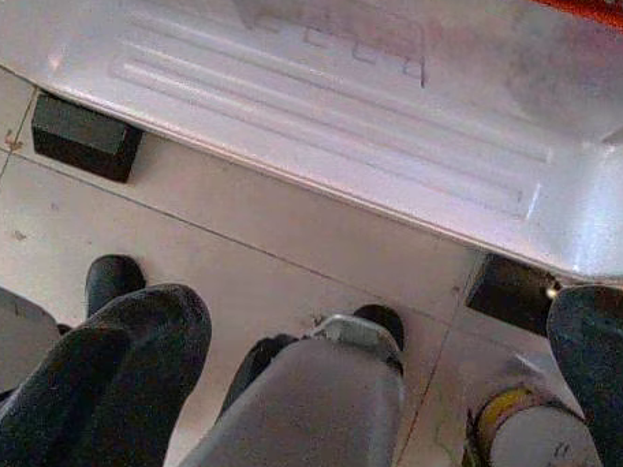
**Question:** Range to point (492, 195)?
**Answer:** 469 millimetres

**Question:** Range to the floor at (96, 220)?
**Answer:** 666 millimetres

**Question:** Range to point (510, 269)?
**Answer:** 541 millimetres

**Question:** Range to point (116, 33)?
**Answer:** 550 millimetres

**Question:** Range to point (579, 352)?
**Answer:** 89 millimetres

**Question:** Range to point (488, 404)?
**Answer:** 534 millimetres

